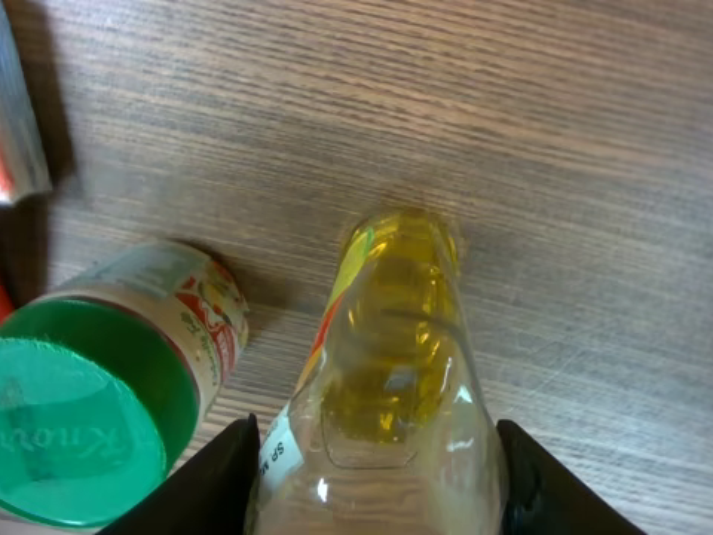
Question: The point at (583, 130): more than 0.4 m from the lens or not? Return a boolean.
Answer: False

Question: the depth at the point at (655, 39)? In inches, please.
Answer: It's roughly 6.2 in from the lens.

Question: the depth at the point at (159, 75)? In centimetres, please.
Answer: Close to 17.8 cm.

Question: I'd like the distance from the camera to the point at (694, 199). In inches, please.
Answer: About 6.9 in.

